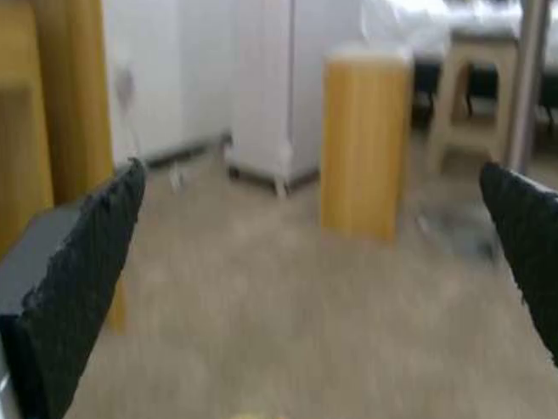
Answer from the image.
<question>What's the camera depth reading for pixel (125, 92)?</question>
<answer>about 1.636 m</answer>
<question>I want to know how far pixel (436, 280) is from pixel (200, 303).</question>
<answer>about 0.614 m</answer>
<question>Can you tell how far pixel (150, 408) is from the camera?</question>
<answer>about 0.725 m</answer>
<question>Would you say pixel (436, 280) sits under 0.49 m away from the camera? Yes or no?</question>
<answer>no</answer>
